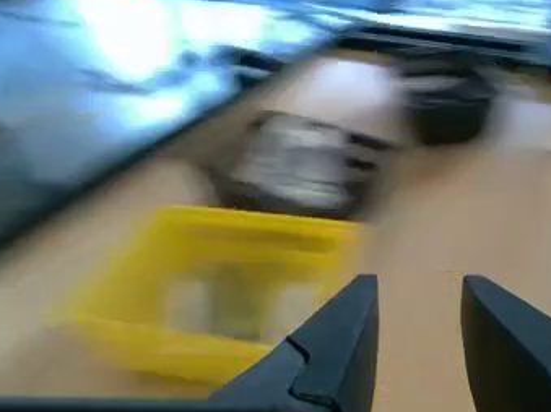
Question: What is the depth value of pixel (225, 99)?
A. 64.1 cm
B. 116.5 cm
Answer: A

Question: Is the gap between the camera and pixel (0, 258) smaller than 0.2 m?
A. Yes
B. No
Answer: B

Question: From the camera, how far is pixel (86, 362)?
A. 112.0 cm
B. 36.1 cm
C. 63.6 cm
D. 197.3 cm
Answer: B

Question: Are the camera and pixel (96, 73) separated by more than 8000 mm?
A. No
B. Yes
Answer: A

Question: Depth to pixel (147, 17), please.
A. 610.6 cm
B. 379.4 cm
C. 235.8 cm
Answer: B

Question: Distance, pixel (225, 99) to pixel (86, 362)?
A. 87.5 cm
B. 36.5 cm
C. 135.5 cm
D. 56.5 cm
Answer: B

